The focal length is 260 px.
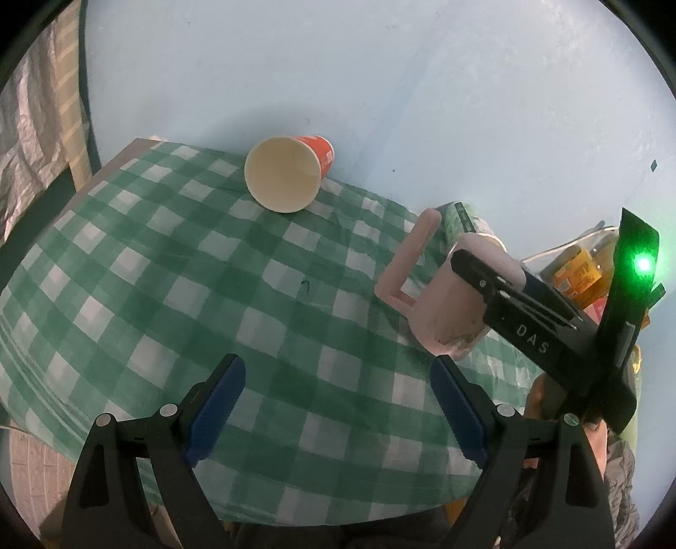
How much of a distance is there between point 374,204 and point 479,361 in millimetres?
259

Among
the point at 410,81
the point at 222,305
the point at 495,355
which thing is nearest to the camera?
the point at 222,305

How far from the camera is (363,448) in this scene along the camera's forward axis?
0.567 ft

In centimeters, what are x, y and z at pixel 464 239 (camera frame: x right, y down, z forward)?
(9.6, -3.4, 17.5)

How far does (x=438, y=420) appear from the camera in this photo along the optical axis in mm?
208

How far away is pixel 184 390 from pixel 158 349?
0.122 ft

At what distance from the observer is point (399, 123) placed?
29.3cm

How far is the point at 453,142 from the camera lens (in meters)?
0.304

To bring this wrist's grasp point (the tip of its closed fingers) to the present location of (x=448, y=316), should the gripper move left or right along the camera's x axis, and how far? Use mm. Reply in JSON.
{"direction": "right", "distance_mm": 87}

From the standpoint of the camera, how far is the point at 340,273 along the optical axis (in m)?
0.265

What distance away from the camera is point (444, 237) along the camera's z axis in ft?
1.285

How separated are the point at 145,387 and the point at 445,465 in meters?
0.260

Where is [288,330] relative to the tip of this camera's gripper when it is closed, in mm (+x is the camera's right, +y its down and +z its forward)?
(-39, 3, 78)

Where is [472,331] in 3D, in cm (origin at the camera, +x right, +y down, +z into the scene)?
(10.8, 3.7, 18.2)

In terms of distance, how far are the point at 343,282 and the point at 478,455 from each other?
21.2 centimetres

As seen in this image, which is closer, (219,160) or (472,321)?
(472,321)

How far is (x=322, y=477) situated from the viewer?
0.150m

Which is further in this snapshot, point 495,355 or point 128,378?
point 495,355

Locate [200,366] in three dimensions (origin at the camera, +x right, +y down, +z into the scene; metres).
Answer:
(-0.098, 0.060, 0.165)

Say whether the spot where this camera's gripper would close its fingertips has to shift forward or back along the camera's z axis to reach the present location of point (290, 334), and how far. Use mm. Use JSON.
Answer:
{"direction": "forward", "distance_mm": 77}

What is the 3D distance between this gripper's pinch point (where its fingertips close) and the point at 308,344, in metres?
0.082

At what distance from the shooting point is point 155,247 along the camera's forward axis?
19.8 cm

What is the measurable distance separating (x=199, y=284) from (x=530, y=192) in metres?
0.513

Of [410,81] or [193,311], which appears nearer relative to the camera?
[193,311]

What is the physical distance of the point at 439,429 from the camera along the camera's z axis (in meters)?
0.203

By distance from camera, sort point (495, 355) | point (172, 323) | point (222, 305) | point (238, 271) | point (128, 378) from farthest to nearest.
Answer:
1. point (495, 355)
2. point (238, 271)
3. point (222, 305)
4. point (172, 323)
5. point (128, 378)

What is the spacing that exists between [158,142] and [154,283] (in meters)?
0.257
